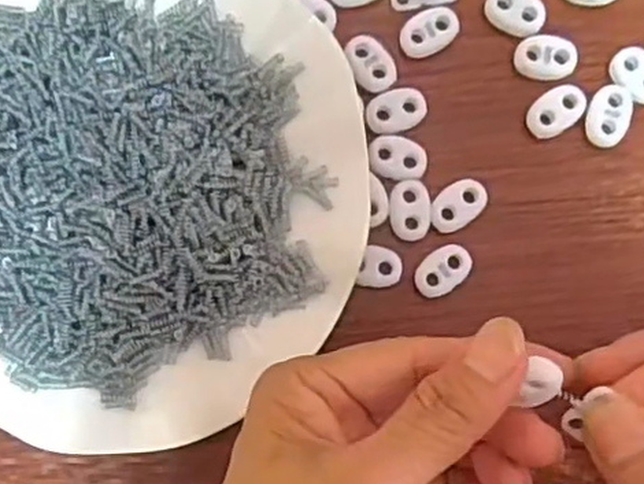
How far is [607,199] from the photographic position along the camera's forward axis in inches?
12.33

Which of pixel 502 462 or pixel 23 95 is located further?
pixel 23 95

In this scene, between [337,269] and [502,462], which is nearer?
[502,462]

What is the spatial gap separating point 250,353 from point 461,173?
10.6cm

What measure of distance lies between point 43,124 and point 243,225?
0.084 m

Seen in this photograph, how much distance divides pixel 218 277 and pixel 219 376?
0.037 metres

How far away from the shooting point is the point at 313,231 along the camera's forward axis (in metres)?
0.288

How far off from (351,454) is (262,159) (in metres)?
0.134

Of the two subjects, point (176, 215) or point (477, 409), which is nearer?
point (477, 409)

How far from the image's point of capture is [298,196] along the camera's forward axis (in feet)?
0.964

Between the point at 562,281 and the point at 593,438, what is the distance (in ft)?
0.354

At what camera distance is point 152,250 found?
0.287 meters

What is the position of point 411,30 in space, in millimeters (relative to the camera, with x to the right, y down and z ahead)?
(33, -78, 316)

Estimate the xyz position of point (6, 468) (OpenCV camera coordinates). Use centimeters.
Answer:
(-12.6, 9.0, 29.0)

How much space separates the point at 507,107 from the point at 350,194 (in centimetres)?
7.4

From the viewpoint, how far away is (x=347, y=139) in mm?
292

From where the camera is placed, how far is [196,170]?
289 millimetres

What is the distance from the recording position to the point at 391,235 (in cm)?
30.7

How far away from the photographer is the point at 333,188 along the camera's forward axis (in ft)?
0.958

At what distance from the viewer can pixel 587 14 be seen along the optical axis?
322mm

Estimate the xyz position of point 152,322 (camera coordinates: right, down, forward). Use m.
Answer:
(-0.063, 0.031, 0.285)
